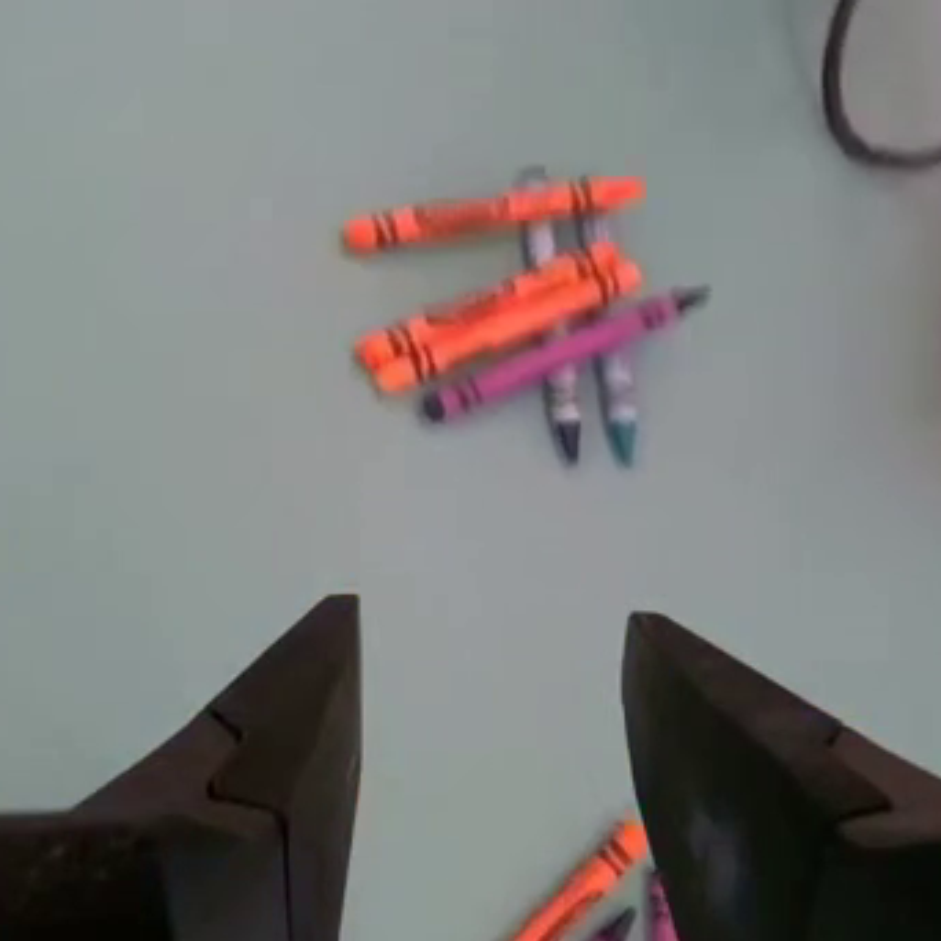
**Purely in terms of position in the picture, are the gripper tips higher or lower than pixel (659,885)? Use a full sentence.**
The gripper tips are higher in the picture.

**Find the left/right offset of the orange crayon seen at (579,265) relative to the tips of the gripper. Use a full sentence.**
The sideways correction needed to align the end effector with the orange crayon seen at (579,265) is 3.9cm right.

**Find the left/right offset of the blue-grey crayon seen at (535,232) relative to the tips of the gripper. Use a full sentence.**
The sideways correction needed to align the end effector with the blue-grey crayon seen at (535,232) is 2.6cm right.

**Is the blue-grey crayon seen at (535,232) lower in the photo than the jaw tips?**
No.

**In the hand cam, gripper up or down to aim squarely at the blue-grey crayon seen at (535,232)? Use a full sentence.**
Going by the hand-eye camera, the hand must shift toward the blue-grey crayon seen at (535,232) up.

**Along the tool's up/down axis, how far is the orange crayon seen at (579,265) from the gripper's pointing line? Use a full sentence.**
Seen from the wrist camera, the orange crayon seen at (579,265) sits off the gripper axis vertically, at 2.8cm up.

